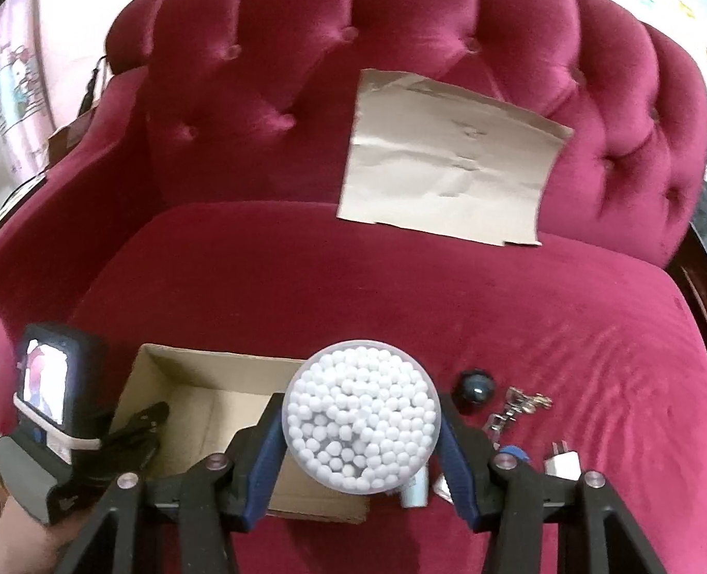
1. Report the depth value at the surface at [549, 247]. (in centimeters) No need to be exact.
43 centimeters
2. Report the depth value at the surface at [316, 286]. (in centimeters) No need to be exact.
37 centimeters
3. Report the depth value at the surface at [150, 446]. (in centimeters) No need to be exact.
18 centimeters
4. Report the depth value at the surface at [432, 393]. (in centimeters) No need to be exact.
10 centimeters
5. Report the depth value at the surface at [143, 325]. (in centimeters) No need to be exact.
34 centimeters
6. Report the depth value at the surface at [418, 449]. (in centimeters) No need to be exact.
9 centimeters
